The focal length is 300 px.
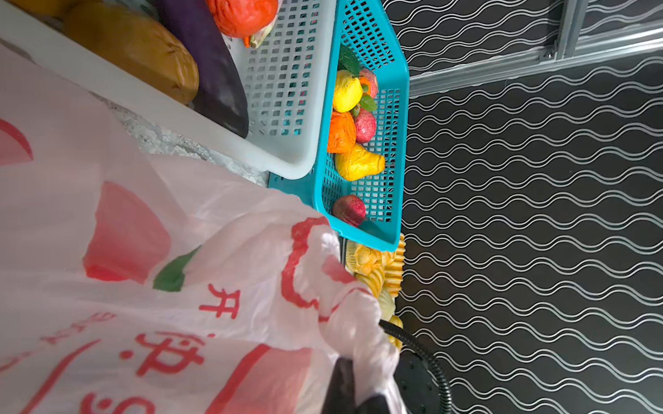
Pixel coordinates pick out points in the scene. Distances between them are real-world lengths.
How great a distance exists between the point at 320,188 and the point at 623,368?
0.618 m

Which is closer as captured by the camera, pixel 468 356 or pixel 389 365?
pixel 389 365

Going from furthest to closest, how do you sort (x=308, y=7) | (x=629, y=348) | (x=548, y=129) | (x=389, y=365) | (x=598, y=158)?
(x=548, y=129), (x=598, y=158), (x=629, y=348), (x=308, y=7), (x=389, y=365)

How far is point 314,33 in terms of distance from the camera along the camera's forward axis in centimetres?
33.6

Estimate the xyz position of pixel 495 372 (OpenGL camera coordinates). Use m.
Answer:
(0.341, -0.318, -0.596)

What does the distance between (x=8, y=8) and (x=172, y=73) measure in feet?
0.320

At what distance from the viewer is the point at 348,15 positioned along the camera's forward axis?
48.1cm

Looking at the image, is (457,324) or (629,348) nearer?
(629,348)

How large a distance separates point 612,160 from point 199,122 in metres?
0.714

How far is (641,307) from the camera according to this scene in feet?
1.584

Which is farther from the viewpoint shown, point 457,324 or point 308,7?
point 457,324

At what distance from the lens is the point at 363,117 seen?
535mm

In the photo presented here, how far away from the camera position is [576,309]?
0.534 metres

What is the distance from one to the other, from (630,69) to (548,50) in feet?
0.505

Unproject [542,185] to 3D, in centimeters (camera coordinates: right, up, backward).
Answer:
(44.6, 4.3, -59.6)

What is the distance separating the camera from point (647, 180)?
502 mm

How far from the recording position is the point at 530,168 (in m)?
0.613

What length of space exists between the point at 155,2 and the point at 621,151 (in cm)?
75.8

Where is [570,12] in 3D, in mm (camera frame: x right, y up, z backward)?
(409, 310, -475)

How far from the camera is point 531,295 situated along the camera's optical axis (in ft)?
1.898

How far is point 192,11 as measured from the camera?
0.267 meters

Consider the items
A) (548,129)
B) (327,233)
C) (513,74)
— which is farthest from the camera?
(513,74)

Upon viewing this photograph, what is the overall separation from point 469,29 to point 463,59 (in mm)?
96
